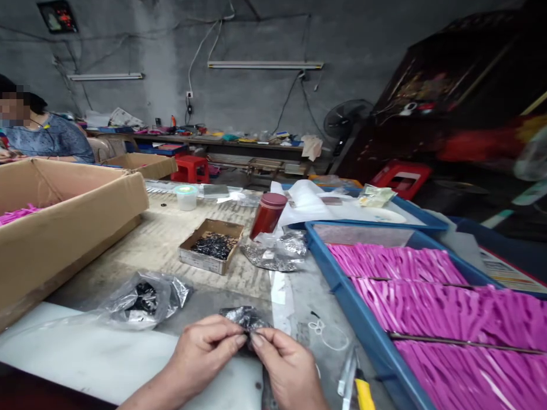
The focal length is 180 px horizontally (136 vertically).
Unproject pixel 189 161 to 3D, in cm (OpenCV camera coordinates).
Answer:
(-90.3, -64.3, 185.4)

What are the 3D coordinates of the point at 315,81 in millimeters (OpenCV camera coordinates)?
(419, -1788, 2293)

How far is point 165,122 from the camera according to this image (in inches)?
104.84

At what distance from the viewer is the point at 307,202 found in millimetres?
719

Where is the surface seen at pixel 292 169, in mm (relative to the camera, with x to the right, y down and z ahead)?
(230, -662, 2843)

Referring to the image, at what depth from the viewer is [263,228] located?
50.7 centimetres

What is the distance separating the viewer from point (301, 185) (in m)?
0.801

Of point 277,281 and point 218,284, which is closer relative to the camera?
point 218,284

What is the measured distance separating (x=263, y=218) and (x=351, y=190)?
1.744ft

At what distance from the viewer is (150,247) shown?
419mm

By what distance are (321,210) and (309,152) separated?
1870 millimetres

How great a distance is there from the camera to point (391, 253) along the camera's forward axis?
50.9cm

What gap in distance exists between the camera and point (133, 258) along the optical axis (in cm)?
37.2

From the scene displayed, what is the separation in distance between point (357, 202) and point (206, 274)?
694 mm

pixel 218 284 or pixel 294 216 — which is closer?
pixel 218 284

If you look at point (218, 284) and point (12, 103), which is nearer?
point (218, 284)

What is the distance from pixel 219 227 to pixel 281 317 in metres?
0.297

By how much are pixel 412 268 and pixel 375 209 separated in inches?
15.76

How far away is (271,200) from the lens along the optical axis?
0.446m

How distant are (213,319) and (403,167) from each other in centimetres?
269.8

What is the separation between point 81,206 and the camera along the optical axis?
0.748ft
